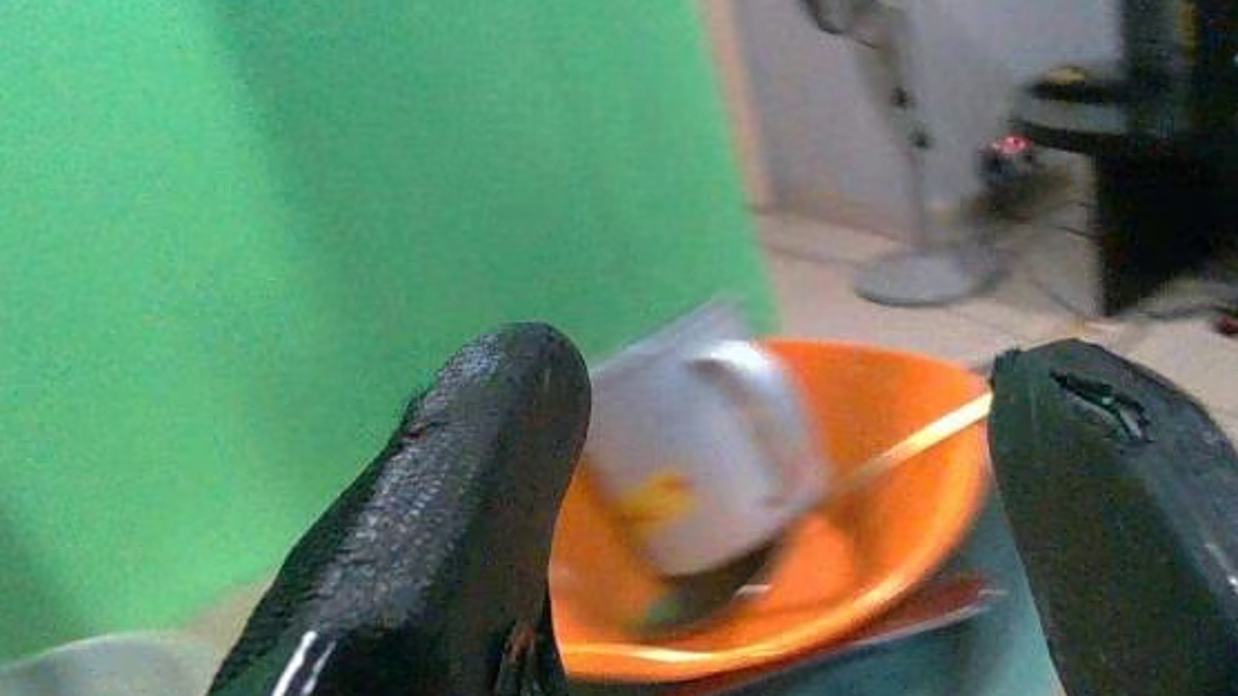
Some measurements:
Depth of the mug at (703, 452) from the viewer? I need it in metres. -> 0.295 metres
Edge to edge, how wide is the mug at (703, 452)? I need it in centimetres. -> 7.3 centimetres
